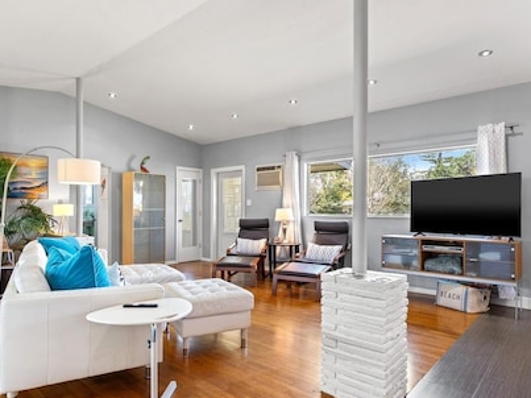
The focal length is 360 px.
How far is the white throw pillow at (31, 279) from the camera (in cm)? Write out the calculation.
Edge pixels: (11, 280), (46, 280)
True size ≈ 22.3 cm
Apparent size = 46 - 11 = 35 px
Distance = focal length × true size / apparent size = 360 × 22.3 / 35 = 229.4 cm
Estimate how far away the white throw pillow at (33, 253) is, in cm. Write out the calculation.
Edge pixels: (17, 260), (47, 260)
True size ≈ 23.9 cm
Apparent size = 47 - 17 = 30 px
Distance = focal length × true size / apparent size = 360 × 23.9 / 30 = 286.8 cm
